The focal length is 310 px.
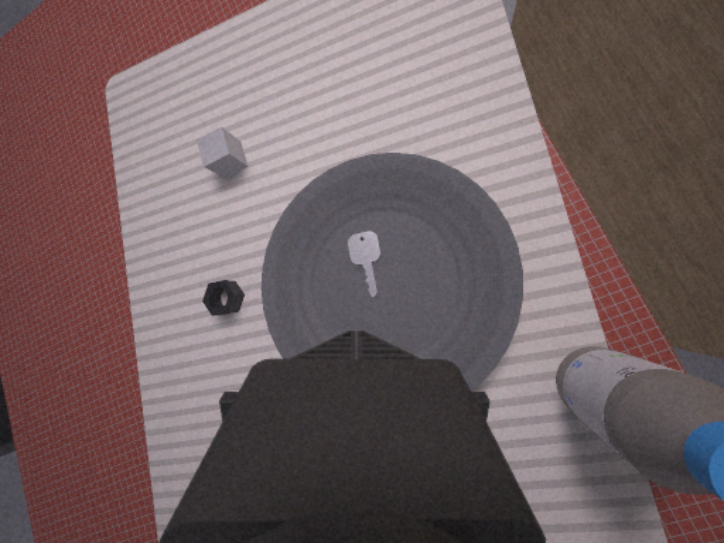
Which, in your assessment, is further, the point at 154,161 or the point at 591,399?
the point at 154,161

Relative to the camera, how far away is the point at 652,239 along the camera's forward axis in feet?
2.252

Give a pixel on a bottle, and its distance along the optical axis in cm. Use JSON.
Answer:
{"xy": [649, 416], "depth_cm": 14.6}

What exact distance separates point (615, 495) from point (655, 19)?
0.661 m

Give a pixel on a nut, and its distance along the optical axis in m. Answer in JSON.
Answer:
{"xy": [217, 293], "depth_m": 0.313}

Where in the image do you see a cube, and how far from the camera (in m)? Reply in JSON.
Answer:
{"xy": [221, 153], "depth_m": 0.296}

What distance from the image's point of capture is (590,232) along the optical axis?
24.2 cm

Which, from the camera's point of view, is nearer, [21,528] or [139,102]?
[139,102]

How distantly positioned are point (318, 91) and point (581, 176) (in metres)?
0.825

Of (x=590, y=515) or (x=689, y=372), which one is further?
(x=689, y=372)

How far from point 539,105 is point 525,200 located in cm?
82.8

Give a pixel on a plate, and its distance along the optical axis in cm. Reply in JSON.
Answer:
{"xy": [419, 267], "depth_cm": 26.8}

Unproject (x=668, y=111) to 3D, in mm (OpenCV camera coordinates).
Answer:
(516, -270, 520)

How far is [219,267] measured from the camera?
32.2cm

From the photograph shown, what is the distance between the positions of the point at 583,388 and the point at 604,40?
707 mm

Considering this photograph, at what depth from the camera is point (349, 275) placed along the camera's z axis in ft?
0.927

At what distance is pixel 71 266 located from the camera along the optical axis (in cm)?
37.6

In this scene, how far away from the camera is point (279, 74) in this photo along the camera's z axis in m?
0.321

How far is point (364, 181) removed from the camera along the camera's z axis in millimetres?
276

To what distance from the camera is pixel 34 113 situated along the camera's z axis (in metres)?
0.412

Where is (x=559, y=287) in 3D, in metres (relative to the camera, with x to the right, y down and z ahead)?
(0.155, 0.013, 0.244)

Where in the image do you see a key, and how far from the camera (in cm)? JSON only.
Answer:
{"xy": [365, 255], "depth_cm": 27.7}
